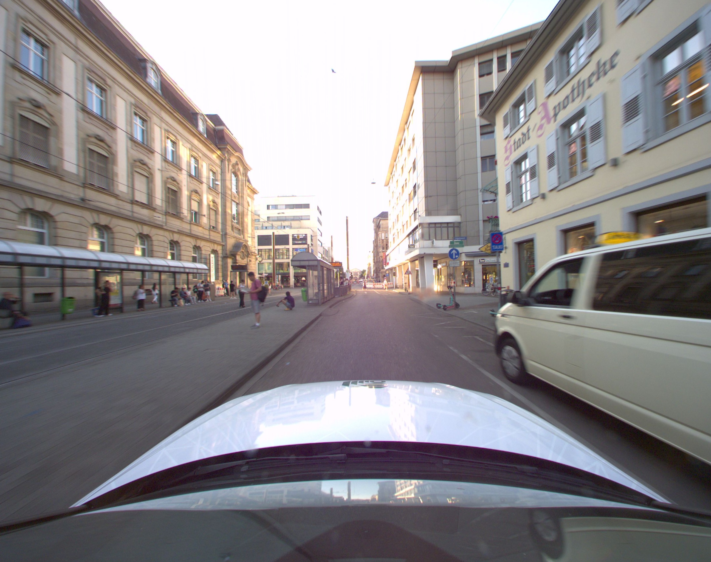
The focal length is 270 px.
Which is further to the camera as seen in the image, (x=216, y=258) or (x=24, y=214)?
(x=216, y=258)

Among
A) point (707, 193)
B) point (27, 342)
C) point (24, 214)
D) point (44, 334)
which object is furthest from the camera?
point (24, 214)

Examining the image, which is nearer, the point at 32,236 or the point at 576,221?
the point at 576,221

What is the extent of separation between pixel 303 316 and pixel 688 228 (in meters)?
9.93

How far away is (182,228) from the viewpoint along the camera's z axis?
25421 millimetres

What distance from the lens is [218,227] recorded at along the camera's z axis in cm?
3209

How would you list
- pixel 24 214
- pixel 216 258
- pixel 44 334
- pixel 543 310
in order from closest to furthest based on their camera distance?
pixel 543 310
pixel 44 334
pixel 24 214
pixel 216 258

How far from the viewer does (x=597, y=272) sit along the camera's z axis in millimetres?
2738

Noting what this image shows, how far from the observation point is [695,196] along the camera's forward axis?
581 cm

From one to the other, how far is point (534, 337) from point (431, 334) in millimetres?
4029

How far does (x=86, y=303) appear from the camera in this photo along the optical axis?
16.1 m

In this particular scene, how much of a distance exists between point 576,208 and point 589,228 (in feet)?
2.79

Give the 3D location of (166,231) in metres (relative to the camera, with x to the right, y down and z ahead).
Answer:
(-16.92, -4.11, 23.17)

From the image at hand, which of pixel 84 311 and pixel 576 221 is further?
pixel 84 311

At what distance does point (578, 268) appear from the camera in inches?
117

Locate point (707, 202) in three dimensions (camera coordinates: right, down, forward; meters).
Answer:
(7.15, -1.57, 5.49)

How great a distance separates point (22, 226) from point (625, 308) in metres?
23.0

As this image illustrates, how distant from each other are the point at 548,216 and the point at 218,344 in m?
11.6

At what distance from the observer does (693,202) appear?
19.6 feet

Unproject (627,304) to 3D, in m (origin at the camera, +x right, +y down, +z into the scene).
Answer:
(2.37, 0.22, 2.36)

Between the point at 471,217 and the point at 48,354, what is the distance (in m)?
28.8

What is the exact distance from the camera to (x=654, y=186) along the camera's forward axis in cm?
647

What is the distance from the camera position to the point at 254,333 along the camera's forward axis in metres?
6.97
